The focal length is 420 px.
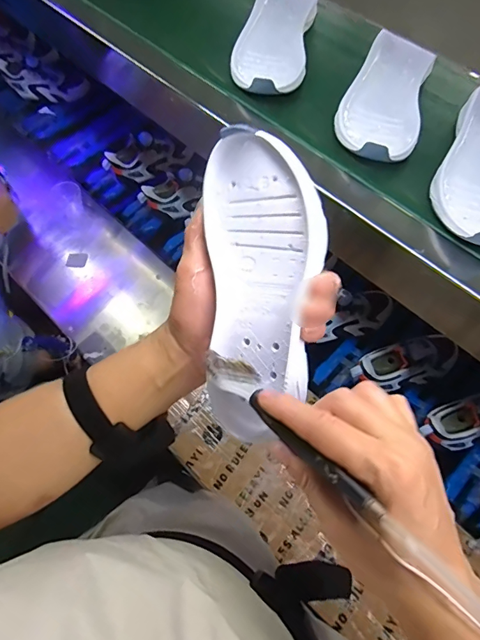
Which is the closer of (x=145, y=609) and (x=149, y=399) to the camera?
(x=145, y=609)

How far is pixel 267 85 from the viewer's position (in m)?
0.443

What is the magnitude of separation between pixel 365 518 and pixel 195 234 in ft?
0.722

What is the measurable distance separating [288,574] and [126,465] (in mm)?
176

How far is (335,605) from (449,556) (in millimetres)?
436

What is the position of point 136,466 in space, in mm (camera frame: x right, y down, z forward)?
(-98, 139, 399)

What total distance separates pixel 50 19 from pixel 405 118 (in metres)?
0.912

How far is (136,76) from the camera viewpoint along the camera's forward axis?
876mm

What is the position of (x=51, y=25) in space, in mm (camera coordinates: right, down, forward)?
(-427, -666, 949)

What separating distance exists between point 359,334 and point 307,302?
0.510 m

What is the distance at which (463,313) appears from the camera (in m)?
0.712

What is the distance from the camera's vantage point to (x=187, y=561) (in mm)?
327

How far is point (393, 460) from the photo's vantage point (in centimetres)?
21.8

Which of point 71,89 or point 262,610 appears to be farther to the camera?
point 71,89

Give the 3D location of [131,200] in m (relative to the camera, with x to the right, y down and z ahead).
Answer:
(-0.230, -0.253, 0.892)

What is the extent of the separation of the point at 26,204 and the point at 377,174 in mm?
766

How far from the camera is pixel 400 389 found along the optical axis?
2.425 feet

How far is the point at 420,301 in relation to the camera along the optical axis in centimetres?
75.6

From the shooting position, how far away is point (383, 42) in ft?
1.504

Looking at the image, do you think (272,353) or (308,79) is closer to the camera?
(272,353)

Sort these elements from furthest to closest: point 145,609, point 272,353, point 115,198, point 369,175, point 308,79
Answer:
point 115,198
point 308,79
point 369,175
point 272,353
point 145,609

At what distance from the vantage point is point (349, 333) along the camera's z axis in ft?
2.496

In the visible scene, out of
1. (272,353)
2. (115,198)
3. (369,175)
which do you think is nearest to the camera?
(272,353)
